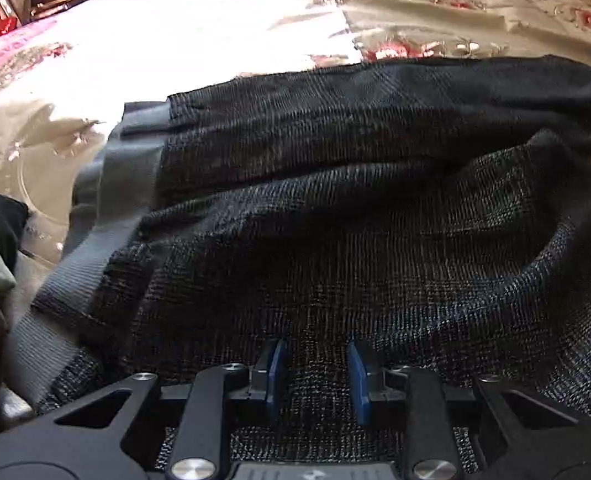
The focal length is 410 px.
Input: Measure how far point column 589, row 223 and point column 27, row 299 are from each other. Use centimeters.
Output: The distance of point column 589, row 223 from point column 27, row 299 is about 32.7 centimeters.
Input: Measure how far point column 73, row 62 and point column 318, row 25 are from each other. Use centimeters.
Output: The distance of point column 73, row 62 from point column 318, row 25 is about 34.7 centimeters.
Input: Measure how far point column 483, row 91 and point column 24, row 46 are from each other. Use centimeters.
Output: The distance of point column 483, row 91 from point column 24, row 46 is about 100.4 centimeters.
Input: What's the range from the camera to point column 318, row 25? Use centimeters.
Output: The distance between the lens and point column 318, row 25 is 46.5 centimeters.
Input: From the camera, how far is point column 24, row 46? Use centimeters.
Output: In this image, the depth of point column 24, row 46 is roughly 76.1 centimeters.
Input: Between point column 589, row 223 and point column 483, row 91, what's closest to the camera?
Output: Of point column 483, row 91 and point column 589, row 223, the one nearer the lens is point column 589, row 223.
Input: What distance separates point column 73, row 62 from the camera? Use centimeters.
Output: Looking through the camera, point column 73, row 62 is about 49.0 centimeters away.
